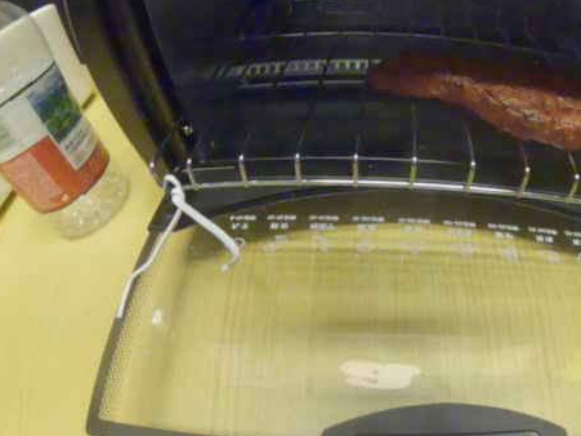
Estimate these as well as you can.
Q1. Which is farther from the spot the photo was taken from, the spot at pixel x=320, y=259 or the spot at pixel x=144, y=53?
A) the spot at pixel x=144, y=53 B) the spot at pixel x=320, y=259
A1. B

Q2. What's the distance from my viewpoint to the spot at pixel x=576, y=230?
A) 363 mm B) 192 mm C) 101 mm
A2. B

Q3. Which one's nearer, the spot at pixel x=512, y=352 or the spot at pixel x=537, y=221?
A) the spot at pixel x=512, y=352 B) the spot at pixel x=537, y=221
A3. A

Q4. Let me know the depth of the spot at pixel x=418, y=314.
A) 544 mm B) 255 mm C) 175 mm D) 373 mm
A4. C

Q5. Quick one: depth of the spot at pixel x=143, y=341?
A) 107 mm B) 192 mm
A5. B

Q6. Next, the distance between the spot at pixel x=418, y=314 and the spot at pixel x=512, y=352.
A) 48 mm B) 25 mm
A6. A

